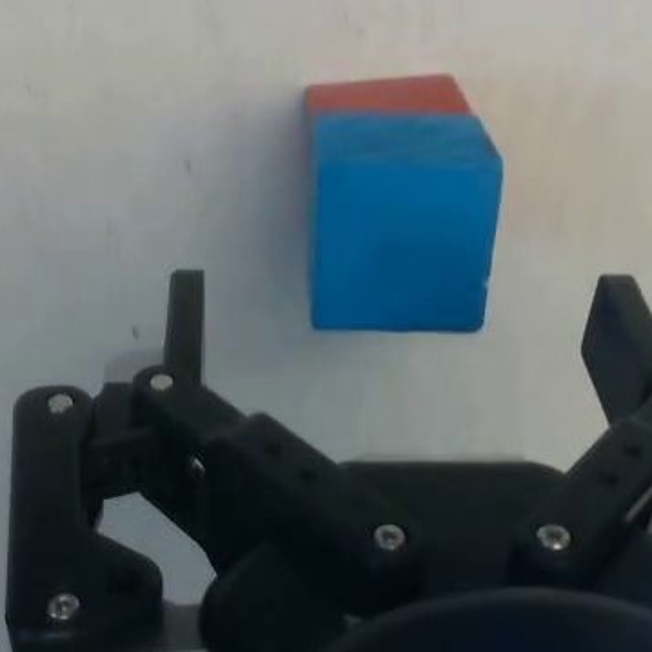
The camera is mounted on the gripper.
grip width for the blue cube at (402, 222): 4.9 cm
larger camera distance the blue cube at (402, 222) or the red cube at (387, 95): the red cube
